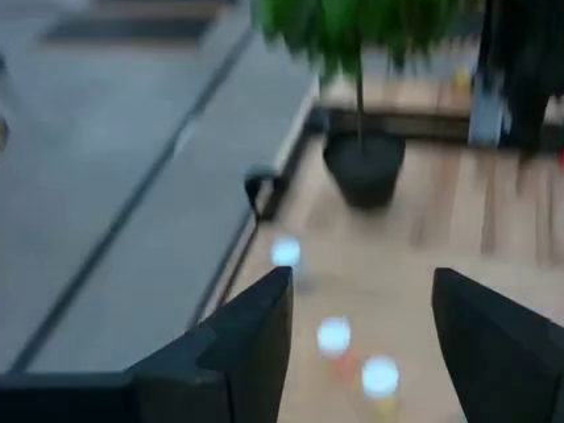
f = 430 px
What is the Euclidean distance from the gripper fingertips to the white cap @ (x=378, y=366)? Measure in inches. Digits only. 9.0
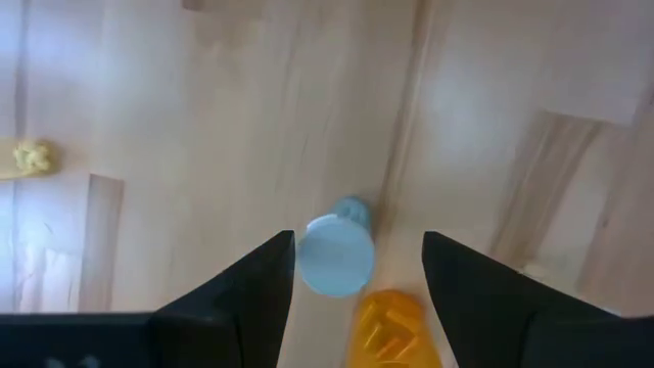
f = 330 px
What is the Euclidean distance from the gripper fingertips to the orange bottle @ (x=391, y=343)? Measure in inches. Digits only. 2.9
